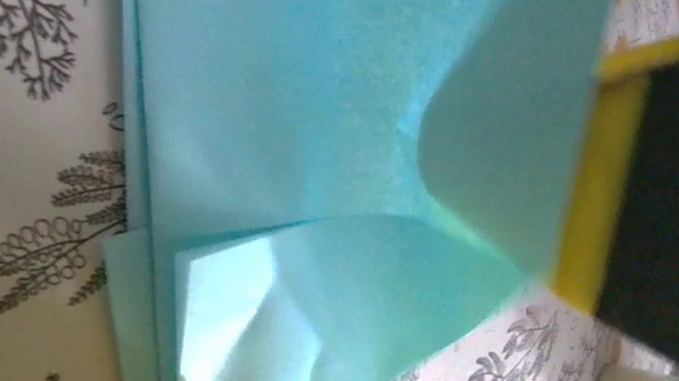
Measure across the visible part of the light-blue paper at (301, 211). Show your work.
Real size ≈ 6.4 cm
Edge pixels: (150, 204), (561, 225)
Size in pixels = √((561 - 150)² + (225 - 204)²) = 412 px
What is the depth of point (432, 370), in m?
0.158
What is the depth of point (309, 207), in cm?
10.8
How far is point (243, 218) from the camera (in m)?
0.099
